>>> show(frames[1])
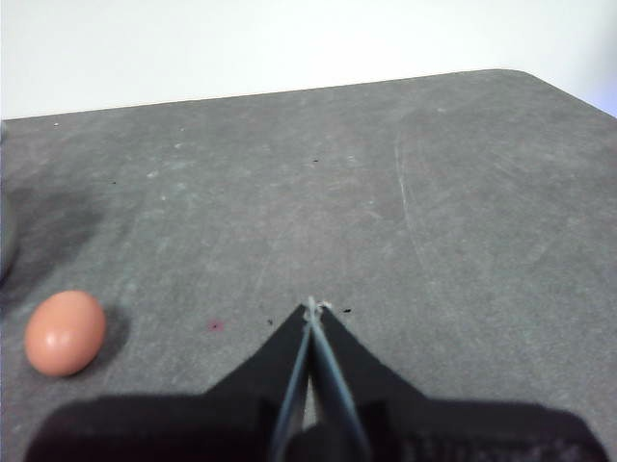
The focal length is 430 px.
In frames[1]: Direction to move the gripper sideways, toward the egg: left.
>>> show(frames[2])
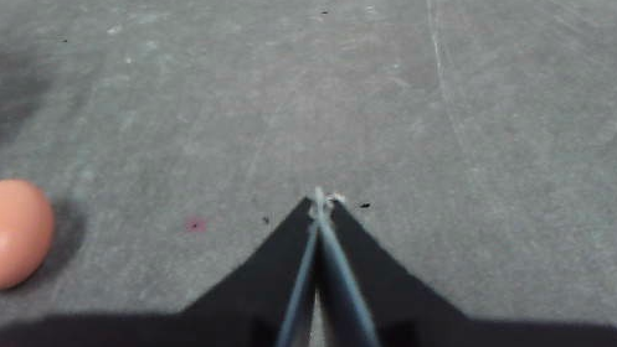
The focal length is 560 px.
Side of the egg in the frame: left.
